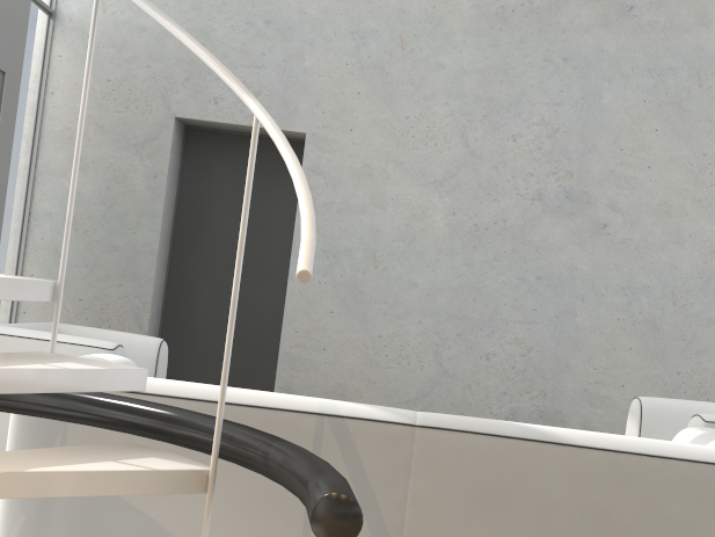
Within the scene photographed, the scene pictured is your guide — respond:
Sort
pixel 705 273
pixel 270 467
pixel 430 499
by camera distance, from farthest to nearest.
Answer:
pixel 705 273 → pixel 430 499 → pixel 270 467

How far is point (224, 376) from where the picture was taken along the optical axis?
8.21 ft

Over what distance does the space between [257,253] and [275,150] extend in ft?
2.45

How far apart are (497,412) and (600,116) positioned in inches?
83.9

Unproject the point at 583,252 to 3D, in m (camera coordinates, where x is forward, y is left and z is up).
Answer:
(6.95, -1.54, 0.11)

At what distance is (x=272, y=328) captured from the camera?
7338mm

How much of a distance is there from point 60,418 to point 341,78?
14.7 feet

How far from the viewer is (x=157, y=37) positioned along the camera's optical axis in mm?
7056

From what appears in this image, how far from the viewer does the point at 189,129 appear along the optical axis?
7389mm

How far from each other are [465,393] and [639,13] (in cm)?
285

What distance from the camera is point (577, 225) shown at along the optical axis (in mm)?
6955

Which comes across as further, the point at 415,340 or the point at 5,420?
the point at 415,340

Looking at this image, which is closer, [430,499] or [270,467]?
[270,467]

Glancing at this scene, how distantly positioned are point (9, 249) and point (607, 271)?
4.00 meters

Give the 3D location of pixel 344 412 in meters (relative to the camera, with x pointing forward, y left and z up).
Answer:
(3.25, 0.04, -0.46)

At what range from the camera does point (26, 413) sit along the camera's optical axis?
297 centimetres

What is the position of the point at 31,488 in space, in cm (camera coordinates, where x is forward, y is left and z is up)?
(225, 71, -48)

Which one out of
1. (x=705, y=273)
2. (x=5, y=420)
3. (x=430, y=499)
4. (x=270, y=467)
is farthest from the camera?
(x=705, y=273)

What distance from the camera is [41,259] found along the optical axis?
704 cm

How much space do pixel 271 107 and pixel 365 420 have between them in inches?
163

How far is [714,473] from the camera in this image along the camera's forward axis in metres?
3.21

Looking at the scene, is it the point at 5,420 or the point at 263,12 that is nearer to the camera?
the point at 5,420

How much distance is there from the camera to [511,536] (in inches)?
127
